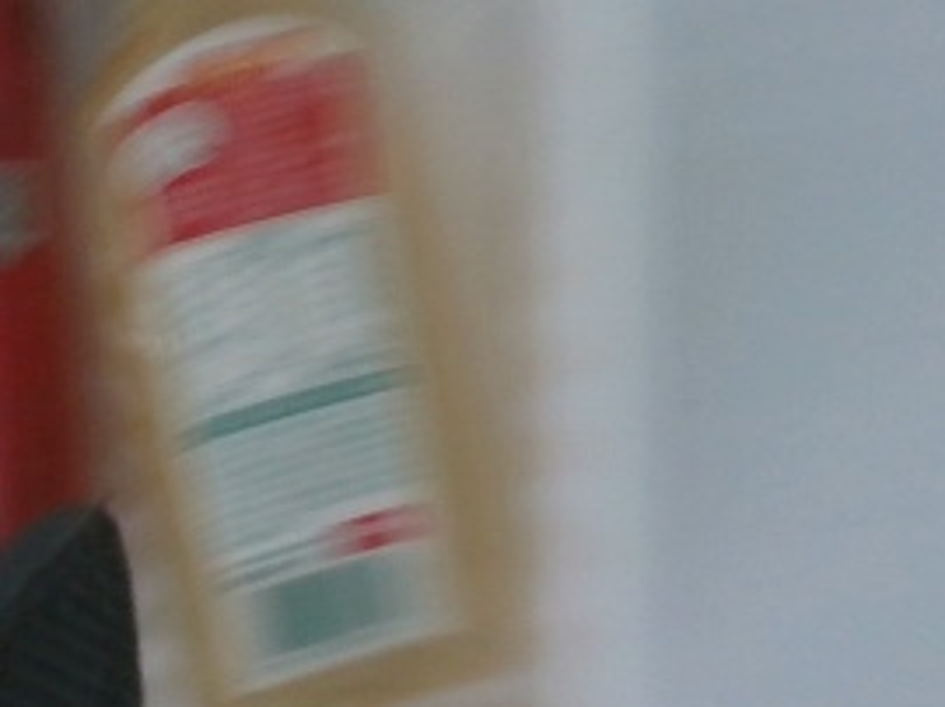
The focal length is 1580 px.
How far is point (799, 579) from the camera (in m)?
0.35
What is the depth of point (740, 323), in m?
0.36
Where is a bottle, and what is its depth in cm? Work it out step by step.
Position in the image: (285, 344)
Opposite edges: (105, 292), (417, 213)
Size in pixels = √((417 - 105)² + (292 - 213)²) = 322 px
Actual size ≈ 5.7 cm
Depth = focal length × actual size / size in pixels = 1580 × 5.7 / 322 = 28.0 cm
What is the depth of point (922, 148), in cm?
36.2
